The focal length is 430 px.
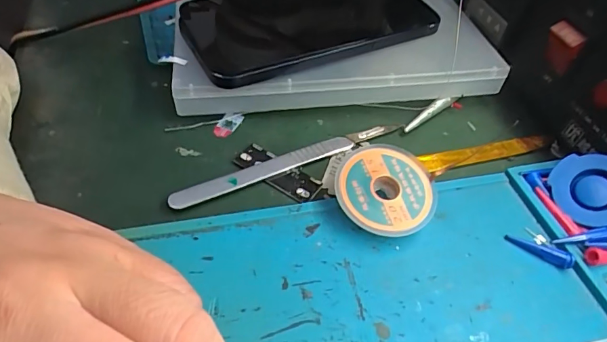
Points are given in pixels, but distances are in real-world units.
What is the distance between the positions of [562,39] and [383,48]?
0.09 metres

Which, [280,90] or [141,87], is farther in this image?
[141,87]

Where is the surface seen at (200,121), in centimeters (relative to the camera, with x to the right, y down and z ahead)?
(-5.5, -2.7, 22.9)

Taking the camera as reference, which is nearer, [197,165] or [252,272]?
[252,272]

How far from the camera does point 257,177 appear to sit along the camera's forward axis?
0.671 ft

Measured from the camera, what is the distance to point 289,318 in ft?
0.53

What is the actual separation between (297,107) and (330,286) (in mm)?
105

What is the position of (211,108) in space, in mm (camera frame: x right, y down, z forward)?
(-49, -33, 225)

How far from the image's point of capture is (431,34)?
0.26 metres

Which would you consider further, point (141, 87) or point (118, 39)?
point (118, 39)

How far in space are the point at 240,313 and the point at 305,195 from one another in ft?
0.21

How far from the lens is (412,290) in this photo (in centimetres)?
17.3

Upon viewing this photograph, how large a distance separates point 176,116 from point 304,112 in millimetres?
70

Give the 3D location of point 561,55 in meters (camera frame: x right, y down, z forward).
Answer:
(0.131, -0.058, 0.216)

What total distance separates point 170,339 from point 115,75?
0.20 m

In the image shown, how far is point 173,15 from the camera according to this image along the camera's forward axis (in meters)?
0.29

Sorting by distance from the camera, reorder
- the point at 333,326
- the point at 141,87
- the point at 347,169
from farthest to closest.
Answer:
the point at 141,87
the point at 347,169
the point at 333,326

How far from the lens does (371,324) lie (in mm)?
162

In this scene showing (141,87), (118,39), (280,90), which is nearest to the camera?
(280,90)

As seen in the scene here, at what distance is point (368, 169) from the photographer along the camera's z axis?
0.20 meters

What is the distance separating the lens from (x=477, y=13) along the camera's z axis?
267 millimetres

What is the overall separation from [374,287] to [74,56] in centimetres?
22.4

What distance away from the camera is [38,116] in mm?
222
